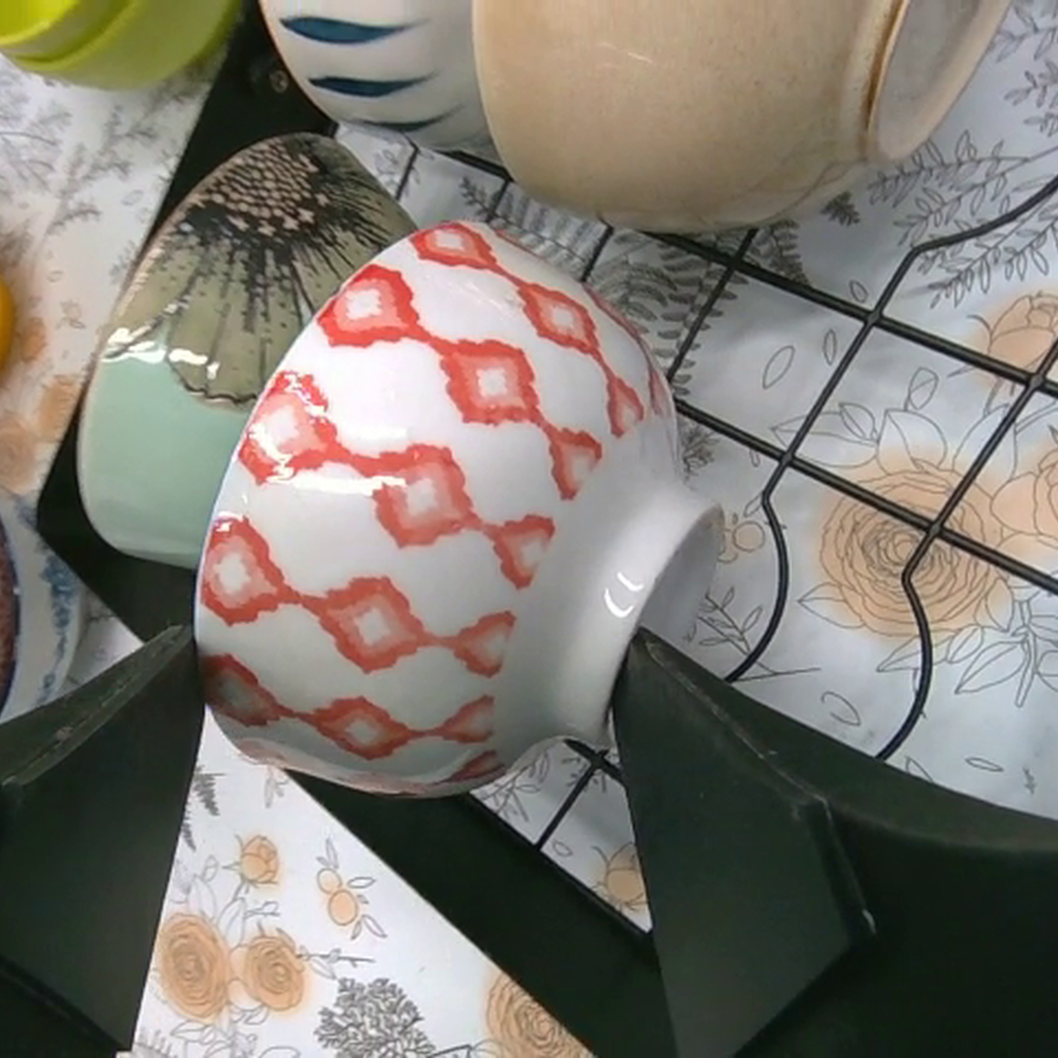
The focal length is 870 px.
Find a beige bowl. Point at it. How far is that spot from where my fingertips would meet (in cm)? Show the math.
Where the fingertips would meet: pixel (409, 650), depth ≈ 14.9 cm
Beige bowl: pixel (668, 115), depth ≈ 15.1 cm
Ahead = object depth - fingertip depth = 15.1 - 14.9 = 0.2 cm
Right of the fingertips ≈ 4.6 cm
Down from the fingertips ≈ -9.3 cm
Straight-line distance = √(ahead² + right² + down²) = √(0.2² + 4.6² + (-9.3)²) = 10.4 cm
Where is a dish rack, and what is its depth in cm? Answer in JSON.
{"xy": [585, 957], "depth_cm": 20.5}
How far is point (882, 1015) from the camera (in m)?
0.07
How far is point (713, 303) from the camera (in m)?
0.24
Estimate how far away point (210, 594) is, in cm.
13.5
